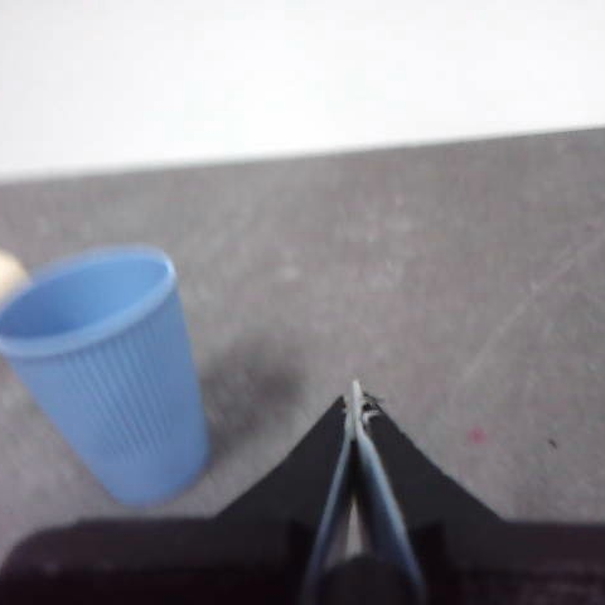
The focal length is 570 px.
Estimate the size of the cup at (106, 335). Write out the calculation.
Physical span ≈ 12.3 cm
Opposite edges: (54, 268), (204, 460)
Apparent span = √((204 - 54)² + (460 - 268)²) = 244 px
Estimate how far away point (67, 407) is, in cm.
24.2
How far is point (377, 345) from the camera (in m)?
0.373
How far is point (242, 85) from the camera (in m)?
0.693
